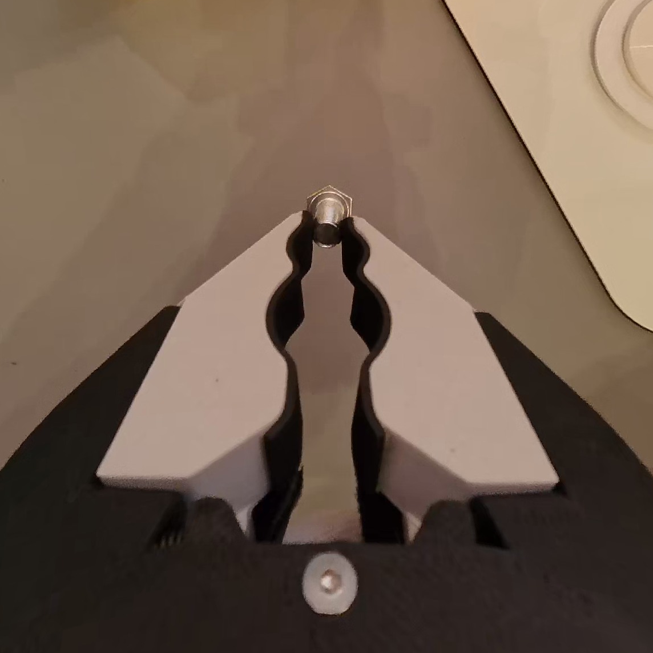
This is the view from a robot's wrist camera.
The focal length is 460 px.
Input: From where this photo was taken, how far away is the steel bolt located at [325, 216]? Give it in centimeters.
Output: I'd say 13.7 centimeters.
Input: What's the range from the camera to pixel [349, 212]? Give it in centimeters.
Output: Maybe 14.2 centimeters.
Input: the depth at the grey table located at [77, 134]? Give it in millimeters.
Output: That's 241 millimeters.
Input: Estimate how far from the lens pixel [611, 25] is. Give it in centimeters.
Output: 19.8 centimeters, roughly.
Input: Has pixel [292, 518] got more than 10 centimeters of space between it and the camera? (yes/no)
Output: yes
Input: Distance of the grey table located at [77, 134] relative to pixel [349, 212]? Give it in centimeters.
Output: roughly 18.8 centimeters
